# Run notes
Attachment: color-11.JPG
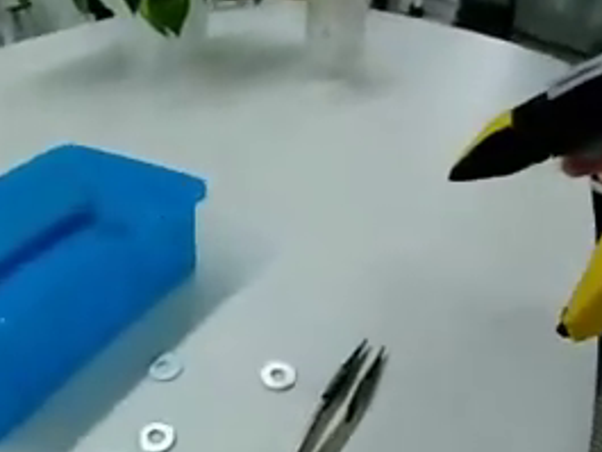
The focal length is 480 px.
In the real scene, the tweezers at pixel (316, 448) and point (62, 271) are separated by 0.18 m, point to point.
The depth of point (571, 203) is 0.41 m.
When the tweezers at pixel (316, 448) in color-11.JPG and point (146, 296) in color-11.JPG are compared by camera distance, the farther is point (146, 296) in color-11.JPG.
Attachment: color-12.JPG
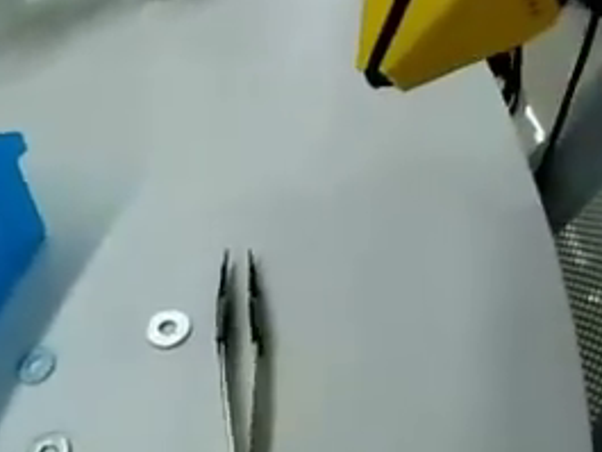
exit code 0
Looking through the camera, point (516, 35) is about 0.10 m away.
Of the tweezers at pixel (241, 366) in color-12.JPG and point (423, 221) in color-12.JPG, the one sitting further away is point (423, 221) in color-12.JPG.
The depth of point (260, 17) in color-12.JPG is 0.45 m.
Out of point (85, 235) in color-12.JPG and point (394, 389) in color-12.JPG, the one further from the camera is point (85, 235) in color-12.JPG.
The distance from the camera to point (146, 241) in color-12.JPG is 0.20 m.
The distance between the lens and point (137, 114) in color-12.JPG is 0.29 m.
